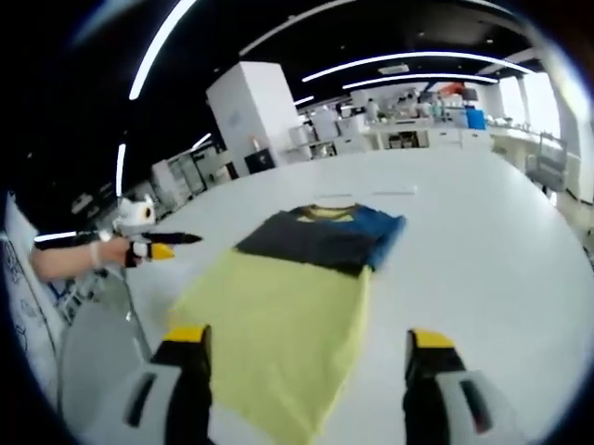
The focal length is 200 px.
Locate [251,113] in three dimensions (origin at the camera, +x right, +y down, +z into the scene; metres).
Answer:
(-0.842, -1.935, 2.503)

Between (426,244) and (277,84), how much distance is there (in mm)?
3693

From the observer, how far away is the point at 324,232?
0.377 m

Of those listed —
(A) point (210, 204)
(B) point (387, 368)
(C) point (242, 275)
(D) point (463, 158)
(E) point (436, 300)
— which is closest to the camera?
(B) point (387, 368)

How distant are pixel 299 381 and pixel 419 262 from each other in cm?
21.3

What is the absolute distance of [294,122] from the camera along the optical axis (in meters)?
3.059

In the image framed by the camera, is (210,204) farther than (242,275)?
Yes

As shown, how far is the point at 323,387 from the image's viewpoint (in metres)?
0.147

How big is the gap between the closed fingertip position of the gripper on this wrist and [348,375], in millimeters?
88

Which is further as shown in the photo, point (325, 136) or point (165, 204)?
point (165, 204)

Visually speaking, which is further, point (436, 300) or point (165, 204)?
point (165, 204)

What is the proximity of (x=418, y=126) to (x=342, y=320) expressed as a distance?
2.355 meters

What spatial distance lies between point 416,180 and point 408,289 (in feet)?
1.314

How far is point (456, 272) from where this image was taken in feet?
0.643

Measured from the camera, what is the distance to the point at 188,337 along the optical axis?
7.8 cm

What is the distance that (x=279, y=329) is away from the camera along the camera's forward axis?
223 millimetres

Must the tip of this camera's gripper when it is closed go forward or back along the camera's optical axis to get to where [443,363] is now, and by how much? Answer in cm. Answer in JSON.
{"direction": "back", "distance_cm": 7.2}

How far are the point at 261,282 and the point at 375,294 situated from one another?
0.182 meters

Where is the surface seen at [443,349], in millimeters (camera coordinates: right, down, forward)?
(67, 55, 66)

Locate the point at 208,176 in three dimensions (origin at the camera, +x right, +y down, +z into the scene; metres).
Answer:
(-3.155, -1.976, 5.513)

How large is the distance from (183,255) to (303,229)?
0.416 metres

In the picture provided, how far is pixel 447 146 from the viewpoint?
62.17 inches

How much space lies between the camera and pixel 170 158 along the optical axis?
15.889ft

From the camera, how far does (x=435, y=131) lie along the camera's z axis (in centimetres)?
156.8

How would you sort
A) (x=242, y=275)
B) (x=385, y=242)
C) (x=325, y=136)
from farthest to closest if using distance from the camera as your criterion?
1. (x=325, y=136)
2. (x=242, y=275)
3. (x=385, y=242)

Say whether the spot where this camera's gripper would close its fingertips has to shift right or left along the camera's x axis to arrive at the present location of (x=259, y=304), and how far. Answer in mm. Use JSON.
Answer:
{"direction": "left", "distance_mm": 80}

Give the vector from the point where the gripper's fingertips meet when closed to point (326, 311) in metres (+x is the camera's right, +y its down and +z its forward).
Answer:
(0.013, 0.035, 0.099)
